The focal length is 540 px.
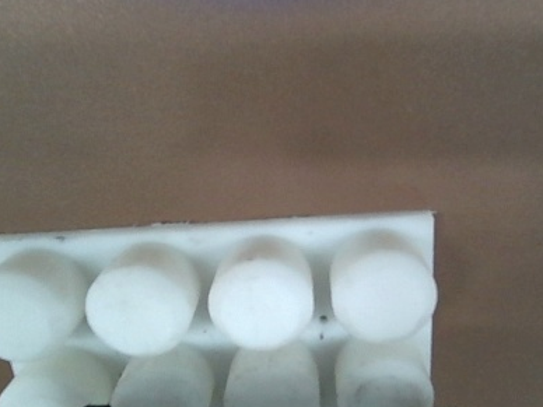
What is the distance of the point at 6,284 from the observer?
0.14 meters

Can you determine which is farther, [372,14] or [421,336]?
[421,336]

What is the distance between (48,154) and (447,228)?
0.11 m

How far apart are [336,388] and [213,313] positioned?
1.72 inches

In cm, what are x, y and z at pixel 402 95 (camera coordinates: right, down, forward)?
(3.4, -2.8, 14.1)

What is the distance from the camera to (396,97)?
0.463 feet

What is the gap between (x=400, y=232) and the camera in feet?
0.48

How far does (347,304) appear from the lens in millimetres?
138

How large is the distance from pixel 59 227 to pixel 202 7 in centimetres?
7.3

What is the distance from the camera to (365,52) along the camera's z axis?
0.14 metres

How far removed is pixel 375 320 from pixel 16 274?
0.304 feet

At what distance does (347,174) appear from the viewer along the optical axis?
149 mm

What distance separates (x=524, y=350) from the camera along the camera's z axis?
0.536 ft

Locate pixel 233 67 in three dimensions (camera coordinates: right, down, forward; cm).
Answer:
(-1.0, -3.5, 14.1)

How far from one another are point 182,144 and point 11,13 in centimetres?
5.2

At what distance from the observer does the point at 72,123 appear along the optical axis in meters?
0.15

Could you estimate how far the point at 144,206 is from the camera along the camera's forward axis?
155 millimetres

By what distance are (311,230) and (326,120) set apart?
0.03 metres

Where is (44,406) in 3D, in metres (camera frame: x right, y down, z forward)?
(-0.063, 0.056, 0.152)
